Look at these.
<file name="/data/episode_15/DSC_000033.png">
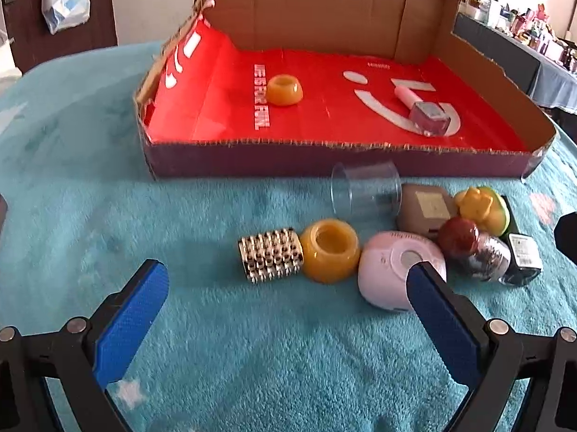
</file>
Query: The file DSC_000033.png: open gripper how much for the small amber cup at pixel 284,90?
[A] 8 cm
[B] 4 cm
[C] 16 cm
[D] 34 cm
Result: [B]
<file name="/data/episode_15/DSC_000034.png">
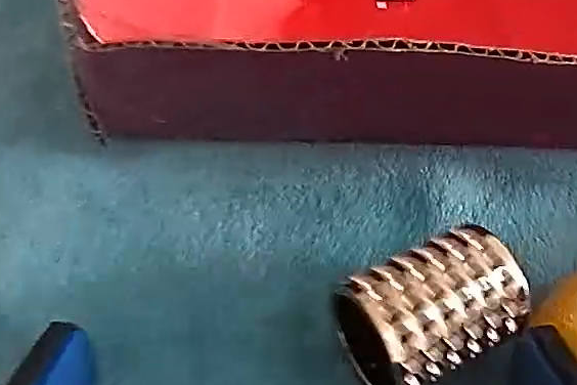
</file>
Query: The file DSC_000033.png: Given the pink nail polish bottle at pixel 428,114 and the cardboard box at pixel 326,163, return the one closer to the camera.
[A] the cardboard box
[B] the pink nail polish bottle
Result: [A]
